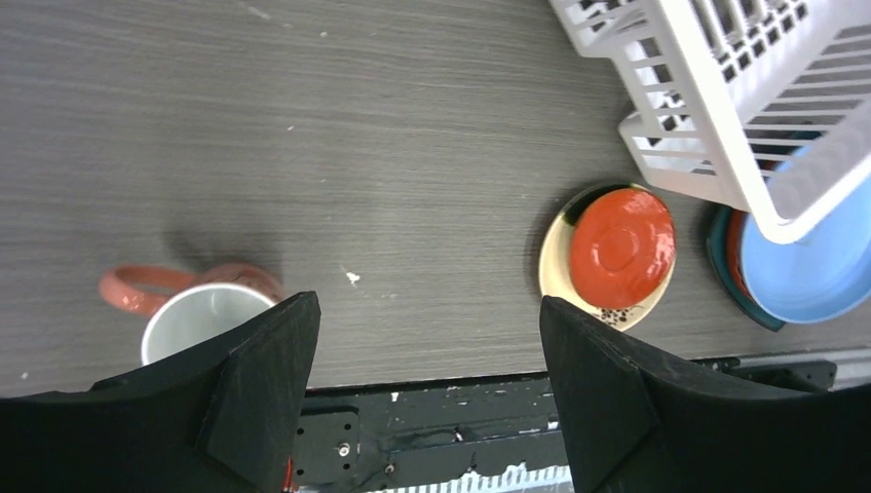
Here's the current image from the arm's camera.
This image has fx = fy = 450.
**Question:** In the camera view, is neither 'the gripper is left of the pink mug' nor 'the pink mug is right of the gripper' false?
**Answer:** No

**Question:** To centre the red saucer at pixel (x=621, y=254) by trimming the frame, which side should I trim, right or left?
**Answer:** Left

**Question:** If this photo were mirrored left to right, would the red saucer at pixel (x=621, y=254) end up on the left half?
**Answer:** Yes

